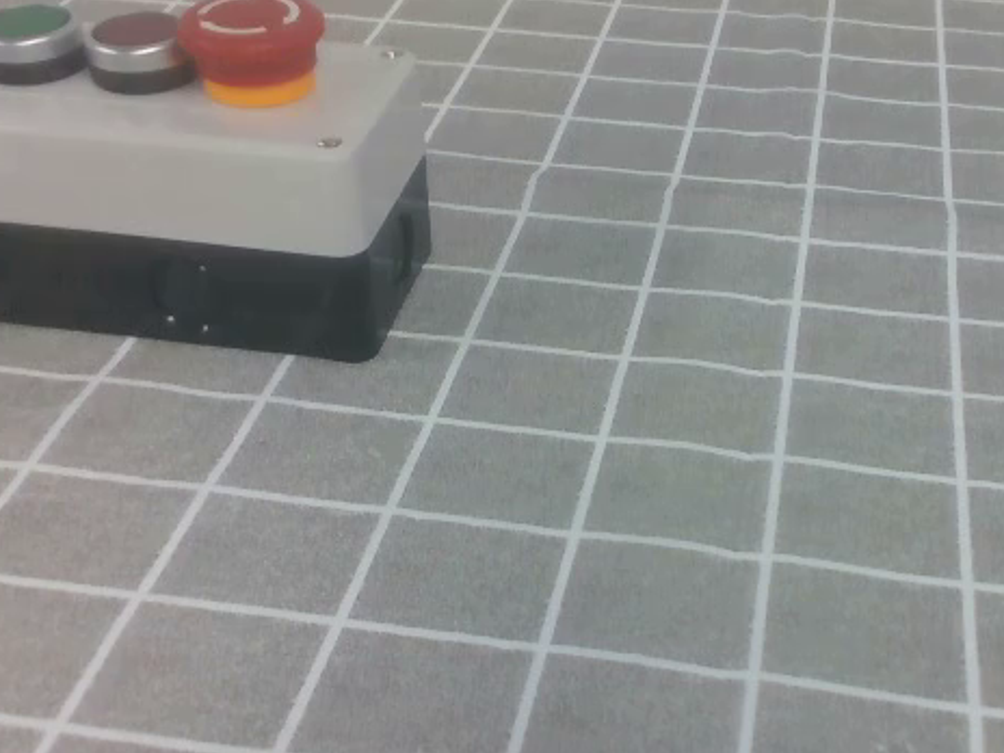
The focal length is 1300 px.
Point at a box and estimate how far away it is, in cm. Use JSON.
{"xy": [176, 185], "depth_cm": 35.4}
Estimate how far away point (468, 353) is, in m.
0.387
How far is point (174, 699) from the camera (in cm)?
28.6
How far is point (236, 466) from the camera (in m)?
0.347
